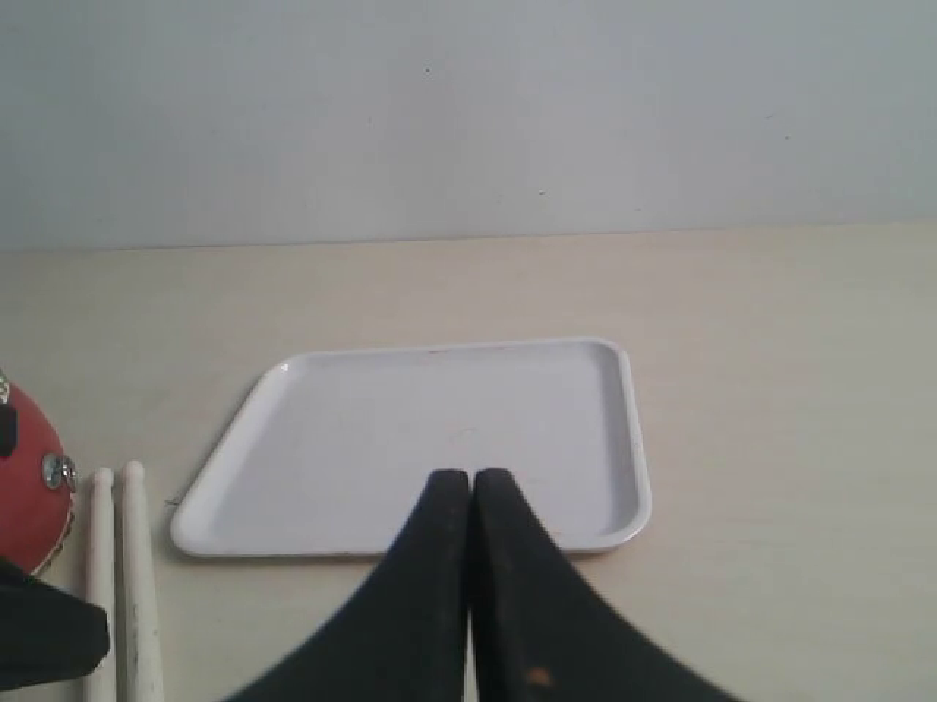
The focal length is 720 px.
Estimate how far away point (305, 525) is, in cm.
39.9
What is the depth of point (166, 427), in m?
0.504
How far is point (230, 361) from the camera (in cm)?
57.3
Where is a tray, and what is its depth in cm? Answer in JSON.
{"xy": [316, 471], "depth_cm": 43.7}
